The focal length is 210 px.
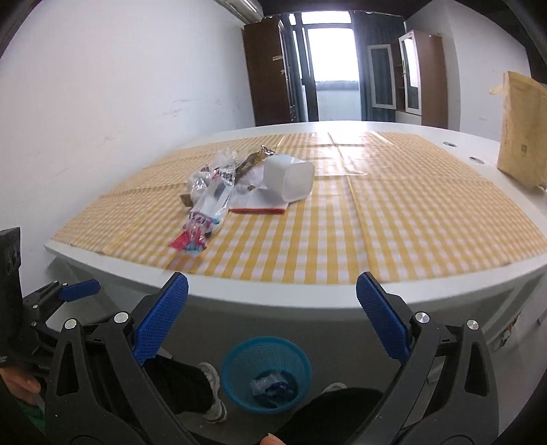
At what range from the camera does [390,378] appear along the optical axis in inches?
21.41

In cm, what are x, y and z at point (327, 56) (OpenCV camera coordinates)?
(95.4, -276.2, 274.3)

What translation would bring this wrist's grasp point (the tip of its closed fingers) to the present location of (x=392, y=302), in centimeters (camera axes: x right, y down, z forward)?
(5.3, 0.2, -5.2)

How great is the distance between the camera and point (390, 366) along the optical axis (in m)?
0.586

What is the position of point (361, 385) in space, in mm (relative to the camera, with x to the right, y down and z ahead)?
(341, 644, 557)

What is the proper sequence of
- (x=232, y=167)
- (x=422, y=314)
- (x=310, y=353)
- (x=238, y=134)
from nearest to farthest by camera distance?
(x=422, y=314), (x=232, y=167), (x=310, y=353), (x=238, y=134)

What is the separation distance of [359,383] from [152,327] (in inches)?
33.97

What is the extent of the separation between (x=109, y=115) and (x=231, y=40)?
5.787ft

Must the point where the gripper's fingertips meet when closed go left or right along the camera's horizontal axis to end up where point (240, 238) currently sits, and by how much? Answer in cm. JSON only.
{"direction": "left", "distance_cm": 4.1}

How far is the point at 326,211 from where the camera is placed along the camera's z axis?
293mm

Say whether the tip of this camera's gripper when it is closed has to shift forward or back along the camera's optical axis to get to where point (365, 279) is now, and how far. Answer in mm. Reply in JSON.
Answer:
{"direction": "back", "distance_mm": 29}

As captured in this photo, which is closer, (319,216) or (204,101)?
(319,216)

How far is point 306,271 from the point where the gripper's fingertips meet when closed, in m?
0.082

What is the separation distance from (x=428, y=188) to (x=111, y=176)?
102.9cm

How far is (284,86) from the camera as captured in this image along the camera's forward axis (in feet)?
6.968

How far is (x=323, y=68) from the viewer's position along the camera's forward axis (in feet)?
9.545

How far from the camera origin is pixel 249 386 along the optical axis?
2.032ft

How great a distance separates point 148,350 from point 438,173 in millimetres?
552

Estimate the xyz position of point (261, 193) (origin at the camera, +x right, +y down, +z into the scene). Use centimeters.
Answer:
(-1.7, -3.9, 33.5)

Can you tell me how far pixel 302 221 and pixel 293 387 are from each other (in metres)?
0.734

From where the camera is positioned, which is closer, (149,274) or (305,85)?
(149,274)

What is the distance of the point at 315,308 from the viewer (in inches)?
6.58

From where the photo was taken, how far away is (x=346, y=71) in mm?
2832

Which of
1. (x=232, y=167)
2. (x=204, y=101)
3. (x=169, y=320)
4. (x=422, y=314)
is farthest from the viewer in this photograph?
(x=204, y=101)

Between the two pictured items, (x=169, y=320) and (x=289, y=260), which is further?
(x=289, y=260)

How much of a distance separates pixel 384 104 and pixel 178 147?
3050 mm

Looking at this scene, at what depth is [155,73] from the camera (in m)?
0.802
